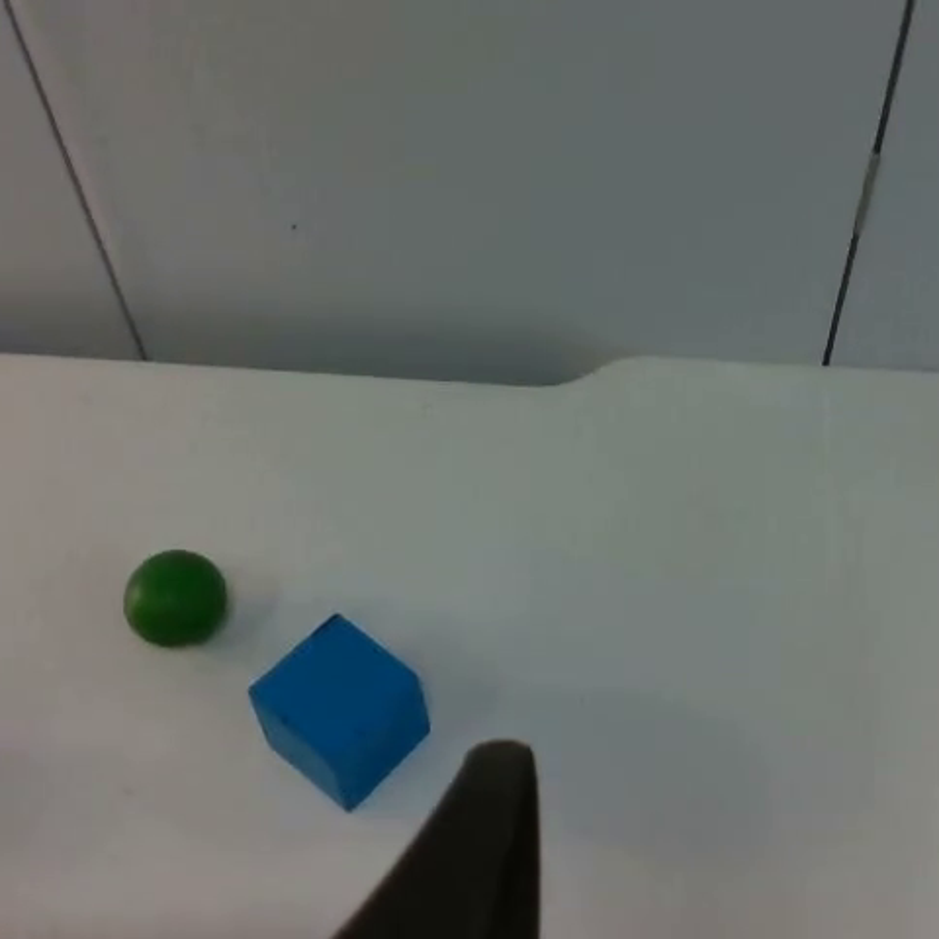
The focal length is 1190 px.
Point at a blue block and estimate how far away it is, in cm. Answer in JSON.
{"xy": [339, 705], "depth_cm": 48.2}
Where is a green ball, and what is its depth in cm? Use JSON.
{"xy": [177, 591], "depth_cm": 53.4}
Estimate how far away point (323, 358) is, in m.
0.721
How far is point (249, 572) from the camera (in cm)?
59.3
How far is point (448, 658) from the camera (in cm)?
56.0
